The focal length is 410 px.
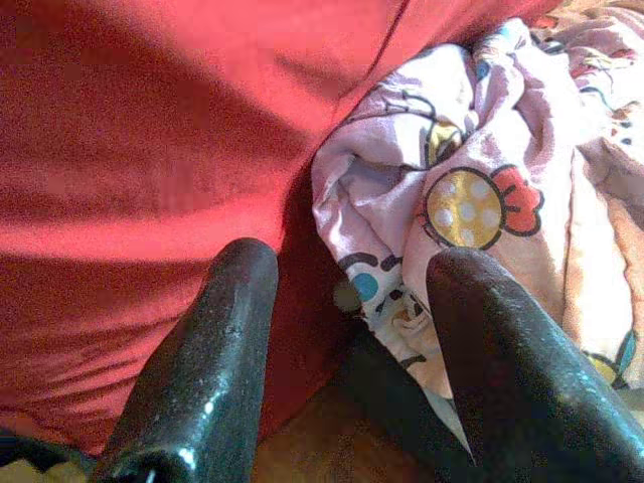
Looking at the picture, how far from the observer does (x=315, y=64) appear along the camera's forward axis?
190 millimetres

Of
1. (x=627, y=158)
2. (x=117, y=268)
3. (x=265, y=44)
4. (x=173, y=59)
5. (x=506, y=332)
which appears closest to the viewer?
(x=506, y=332)

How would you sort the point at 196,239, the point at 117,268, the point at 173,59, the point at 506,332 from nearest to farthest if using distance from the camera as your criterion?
the point at 506,332 < the point at 173,59 < the point at 117,268 < the point at 196,239

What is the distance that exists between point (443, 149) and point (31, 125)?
0.316m

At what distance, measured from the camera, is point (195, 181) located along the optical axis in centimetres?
19.6

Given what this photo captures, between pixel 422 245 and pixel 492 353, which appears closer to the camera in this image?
pixel 492 353

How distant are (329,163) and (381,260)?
0.098 meters

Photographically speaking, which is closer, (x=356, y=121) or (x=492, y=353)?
(x=492, y=353)

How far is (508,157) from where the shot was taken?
326 mm

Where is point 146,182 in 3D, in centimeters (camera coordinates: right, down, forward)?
(-7.1, -2.4, 16.5)

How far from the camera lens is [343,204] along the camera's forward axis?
1.212ft

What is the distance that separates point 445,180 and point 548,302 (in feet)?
0.403

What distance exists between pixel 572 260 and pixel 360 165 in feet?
0.619

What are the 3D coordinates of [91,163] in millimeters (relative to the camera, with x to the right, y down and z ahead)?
(-77, -26, 135)

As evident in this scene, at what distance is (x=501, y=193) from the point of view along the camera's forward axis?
0.317 m

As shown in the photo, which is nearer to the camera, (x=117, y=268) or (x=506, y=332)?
(x=506, y=332)

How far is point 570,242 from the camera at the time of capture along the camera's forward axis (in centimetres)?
30.4

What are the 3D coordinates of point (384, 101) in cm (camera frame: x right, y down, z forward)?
(5.7, -12.3, 35.6)

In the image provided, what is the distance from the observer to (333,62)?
0.201 metres

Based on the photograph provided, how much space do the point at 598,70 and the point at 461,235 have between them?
47.0cm

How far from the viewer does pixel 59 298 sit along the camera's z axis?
7.22 inches

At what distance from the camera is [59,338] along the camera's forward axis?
0.219m

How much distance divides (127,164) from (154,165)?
1.4 cm
